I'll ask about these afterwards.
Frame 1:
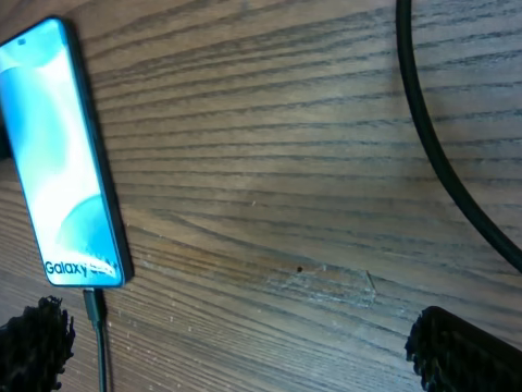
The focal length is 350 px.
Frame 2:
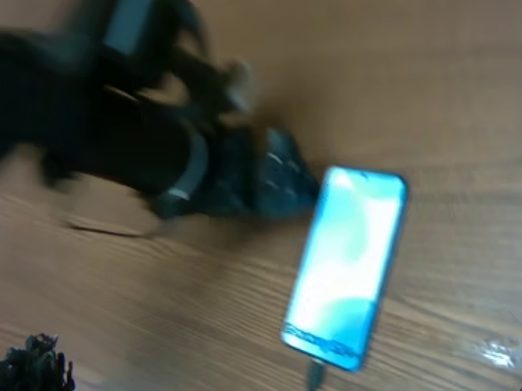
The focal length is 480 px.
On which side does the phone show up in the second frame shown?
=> Right.
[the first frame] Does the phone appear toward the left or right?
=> Left.
